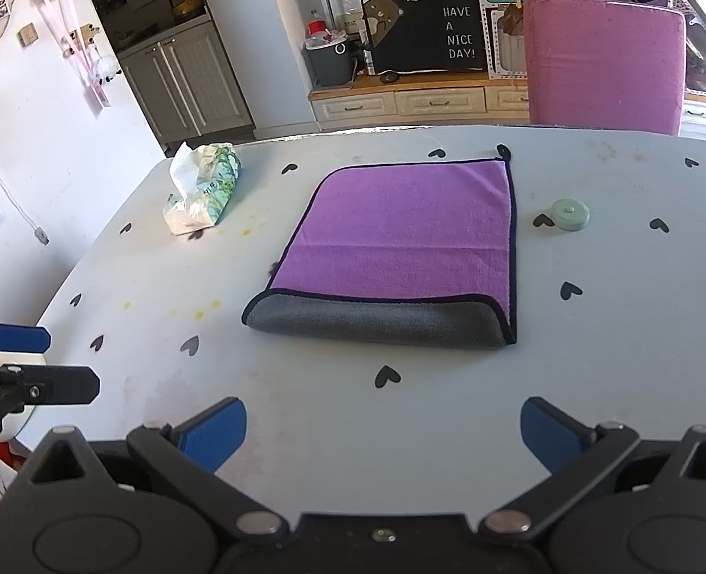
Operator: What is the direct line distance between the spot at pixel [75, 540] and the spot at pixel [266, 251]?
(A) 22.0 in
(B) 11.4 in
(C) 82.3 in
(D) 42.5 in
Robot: A
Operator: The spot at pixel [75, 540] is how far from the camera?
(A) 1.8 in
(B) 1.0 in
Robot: A
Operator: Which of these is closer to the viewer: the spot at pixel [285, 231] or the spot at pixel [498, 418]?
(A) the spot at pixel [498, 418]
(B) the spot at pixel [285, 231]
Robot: A
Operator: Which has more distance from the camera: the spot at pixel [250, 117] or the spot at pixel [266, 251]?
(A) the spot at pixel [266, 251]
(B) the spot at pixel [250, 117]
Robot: B
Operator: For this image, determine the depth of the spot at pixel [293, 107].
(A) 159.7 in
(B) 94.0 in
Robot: B
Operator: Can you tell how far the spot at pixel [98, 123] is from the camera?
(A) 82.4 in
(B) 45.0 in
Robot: B
